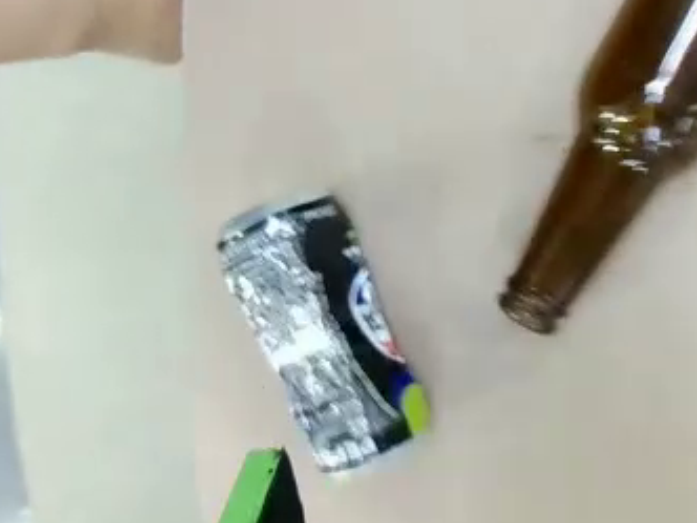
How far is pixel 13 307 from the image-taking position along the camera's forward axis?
157.3 centimetres

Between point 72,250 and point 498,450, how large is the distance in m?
1.334

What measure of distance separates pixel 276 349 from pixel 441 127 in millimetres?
112

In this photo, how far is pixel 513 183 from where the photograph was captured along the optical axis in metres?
0.296

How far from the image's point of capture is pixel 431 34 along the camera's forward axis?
301 mm

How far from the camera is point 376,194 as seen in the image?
0.318m

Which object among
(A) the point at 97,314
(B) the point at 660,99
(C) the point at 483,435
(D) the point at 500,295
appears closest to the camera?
(B) the point at 660,99

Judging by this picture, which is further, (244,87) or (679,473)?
(244,87)

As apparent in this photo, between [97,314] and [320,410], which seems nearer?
[320,410]

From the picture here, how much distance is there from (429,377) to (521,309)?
6.7cm

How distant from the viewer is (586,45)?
0.279 m

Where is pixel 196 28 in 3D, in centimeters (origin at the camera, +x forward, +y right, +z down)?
(34.3, -7.3, -11.0)

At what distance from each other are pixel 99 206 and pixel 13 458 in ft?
2.426

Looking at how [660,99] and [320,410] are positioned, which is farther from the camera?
[320,410]

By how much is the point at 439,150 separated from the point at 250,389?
14.3 cm

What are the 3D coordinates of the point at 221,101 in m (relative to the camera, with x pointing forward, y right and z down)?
(0.342, -0.059, -0.073)

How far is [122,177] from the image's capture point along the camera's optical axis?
141.4 centimetres

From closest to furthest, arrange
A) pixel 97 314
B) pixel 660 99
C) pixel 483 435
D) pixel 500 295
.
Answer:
pixel 660 99 < pixel 500 295 < pixel 483 435 < pixel 97 314

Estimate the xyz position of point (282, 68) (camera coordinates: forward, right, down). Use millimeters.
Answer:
(328, -30, -85)

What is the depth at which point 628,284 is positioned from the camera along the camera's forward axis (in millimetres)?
284

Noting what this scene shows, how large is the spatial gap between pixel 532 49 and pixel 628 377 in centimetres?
13.8

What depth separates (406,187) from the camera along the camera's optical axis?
1.027 feet

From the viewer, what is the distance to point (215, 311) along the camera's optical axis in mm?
355
